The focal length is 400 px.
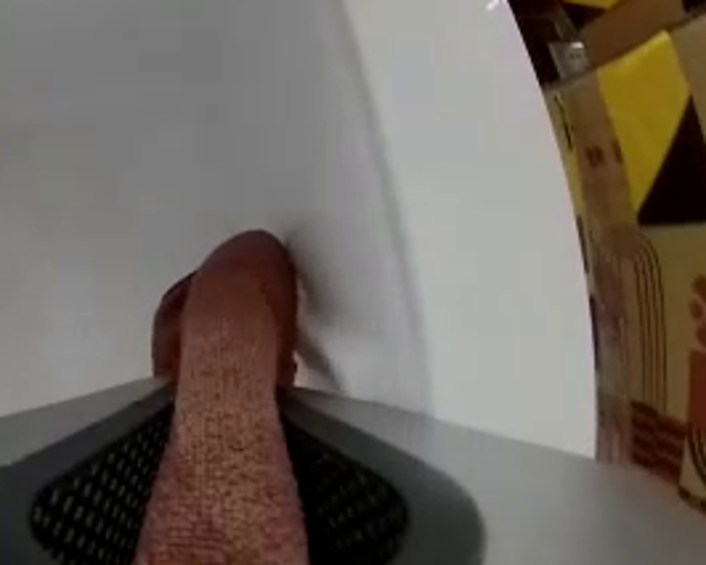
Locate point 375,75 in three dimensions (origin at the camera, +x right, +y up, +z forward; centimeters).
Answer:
(0.5, 3.5, 6.5)

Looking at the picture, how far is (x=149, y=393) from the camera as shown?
0.311 ft

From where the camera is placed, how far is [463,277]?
0.246ft

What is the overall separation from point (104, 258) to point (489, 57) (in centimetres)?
20.6

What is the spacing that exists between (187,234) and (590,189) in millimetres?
229

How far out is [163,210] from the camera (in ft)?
0.66

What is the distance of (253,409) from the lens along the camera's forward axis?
9.5 centimetres

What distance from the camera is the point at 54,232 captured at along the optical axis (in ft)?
0.59

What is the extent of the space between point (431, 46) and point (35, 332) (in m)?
0.24

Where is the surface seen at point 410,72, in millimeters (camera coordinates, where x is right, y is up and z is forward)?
(12, 36, 66)

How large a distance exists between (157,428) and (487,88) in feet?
0.32

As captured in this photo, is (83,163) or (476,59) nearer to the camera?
(476,59)

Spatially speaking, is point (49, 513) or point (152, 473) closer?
point (49, 513)

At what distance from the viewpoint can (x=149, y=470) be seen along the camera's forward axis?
83mm

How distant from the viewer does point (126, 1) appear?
0.347 ft

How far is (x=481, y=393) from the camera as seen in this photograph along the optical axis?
80 mm

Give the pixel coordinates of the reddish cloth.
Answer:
[218,526]

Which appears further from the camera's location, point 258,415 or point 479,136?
point 258,415
